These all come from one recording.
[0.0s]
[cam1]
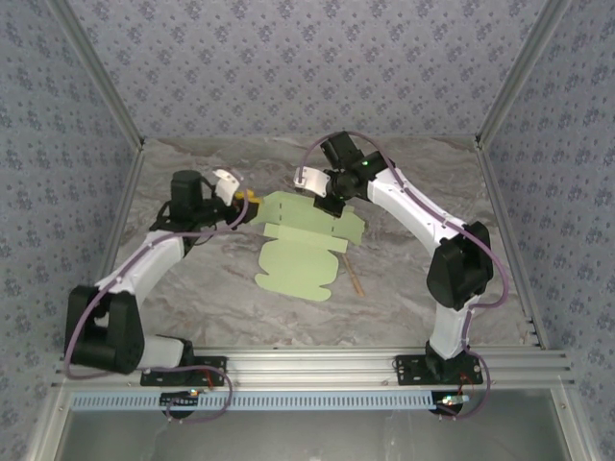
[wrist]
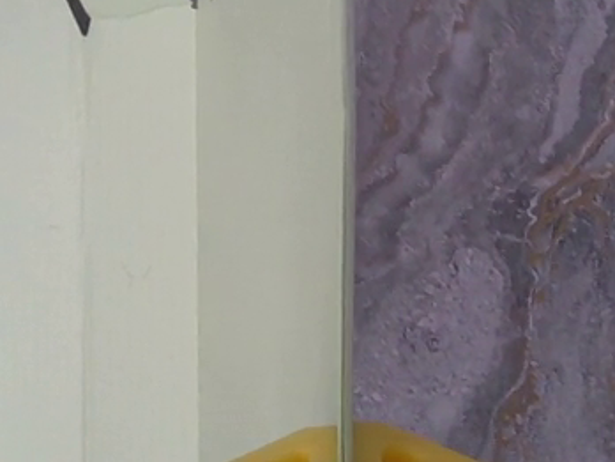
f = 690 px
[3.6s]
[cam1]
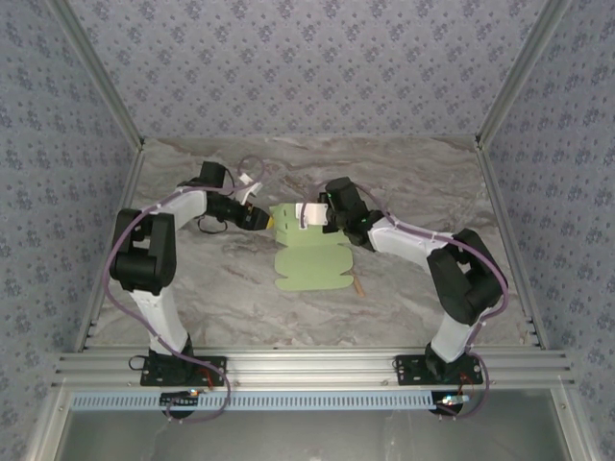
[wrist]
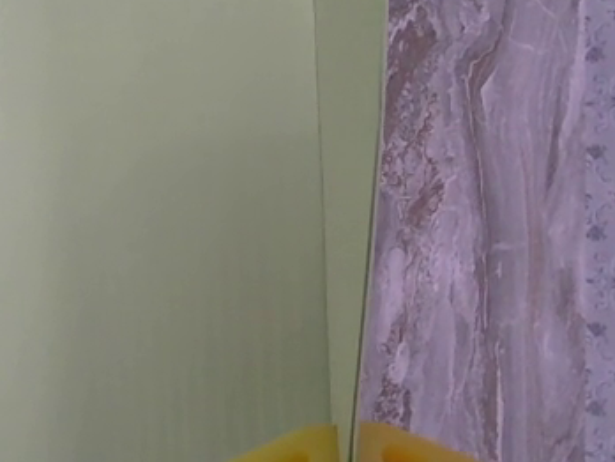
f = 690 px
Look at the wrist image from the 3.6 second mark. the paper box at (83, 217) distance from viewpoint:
6 inches
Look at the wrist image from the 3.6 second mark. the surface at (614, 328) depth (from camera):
17 inches
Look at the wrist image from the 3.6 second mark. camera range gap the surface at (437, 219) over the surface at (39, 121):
6 inches
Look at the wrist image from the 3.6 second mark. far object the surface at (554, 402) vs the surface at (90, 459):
the surface at (554, 402)
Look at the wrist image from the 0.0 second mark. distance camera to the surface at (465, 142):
11 inches
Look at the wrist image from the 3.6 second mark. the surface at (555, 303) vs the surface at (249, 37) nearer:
the surface at (249, 37)
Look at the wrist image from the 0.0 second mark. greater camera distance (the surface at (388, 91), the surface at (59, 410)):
the surface at (388, 91)
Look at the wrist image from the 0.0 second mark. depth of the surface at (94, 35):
8 inches
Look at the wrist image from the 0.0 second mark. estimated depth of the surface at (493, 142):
11 inches
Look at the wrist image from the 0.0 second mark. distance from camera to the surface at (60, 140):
8 inches
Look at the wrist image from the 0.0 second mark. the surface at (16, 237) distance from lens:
8 inches
